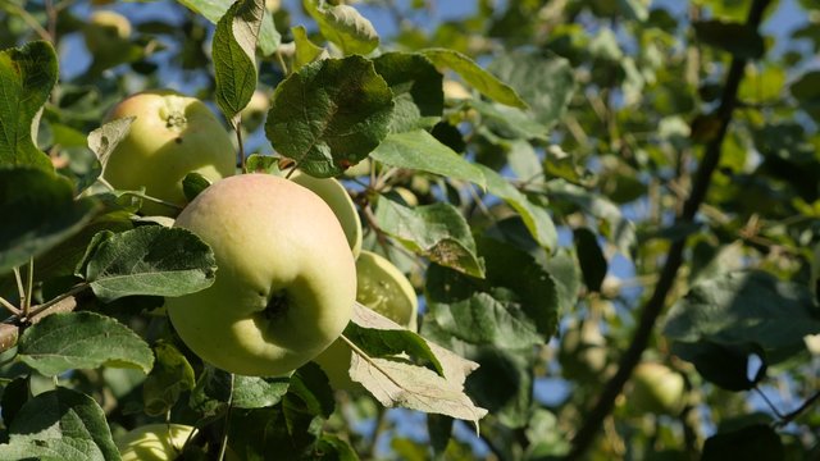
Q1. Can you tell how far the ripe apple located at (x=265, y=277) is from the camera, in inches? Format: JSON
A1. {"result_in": 21.5}

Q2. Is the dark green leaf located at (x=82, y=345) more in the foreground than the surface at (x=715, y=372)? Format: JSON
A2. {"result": true}

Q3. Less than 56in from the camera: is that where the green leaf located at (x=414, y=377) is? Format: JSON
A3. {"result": true}

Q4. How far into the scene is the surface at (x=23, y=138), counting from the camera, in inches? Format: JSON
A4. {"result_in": 22.4}

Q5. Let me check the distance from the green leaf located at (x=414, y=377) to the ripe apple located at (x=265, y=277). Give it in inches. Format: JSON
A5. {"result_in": 3.8}

